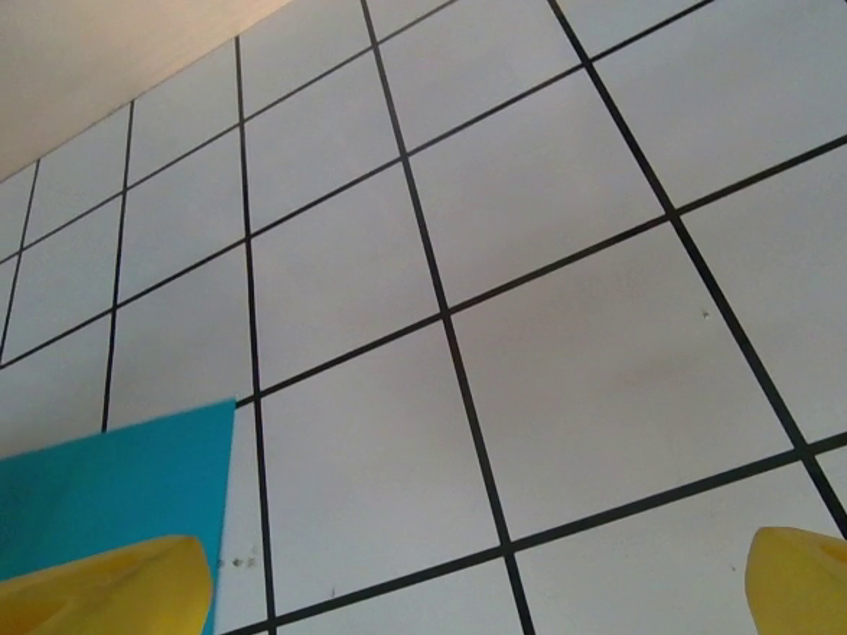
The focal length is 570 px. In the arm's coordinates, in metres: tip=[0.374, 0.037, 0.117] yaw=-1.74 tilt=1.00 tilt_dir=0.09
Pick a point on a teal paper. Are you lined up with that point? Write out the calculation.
Teal paper: pixel (97, 494)
Going straight down, the gripper lands at: (599, 603)
Offset right in the image ~ -0.243 m
Offset up in the image ~ 0.060 m
Image right, in the arm's axes = (cos(yaw), sin(yaw)) = (cos(-1.74), sin(-1.74)) = (-0.168, -0.986)
Image up, in the arm's axes = (-sin(yaw), cos(yaw)) = (0.986, -0.168)
Move = offset right * image right + offset up * image up = -0.243 * (-0.168, -0.986) + 0.060 * (0.986, -0.168) = (0.100, 0.230) m
Goal = tip + move = (0.374, 0.037) + (0.100, 0.230) = (0.474, 0.267) m
Distance to move = sqrt(0.100**2 + 0.230**2) = 0.251 m
Lined up (within 0.02 m)? 0.251 >= 0.02, so no
